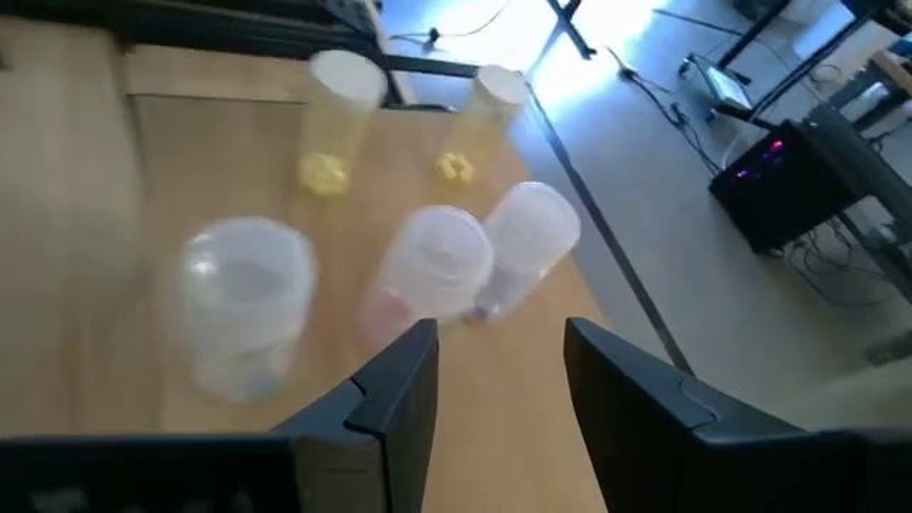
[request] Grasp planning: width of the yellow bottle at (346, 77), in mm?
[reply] 25 mm.
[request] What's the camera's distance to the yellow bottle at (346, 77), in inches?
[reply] 6.7 in.
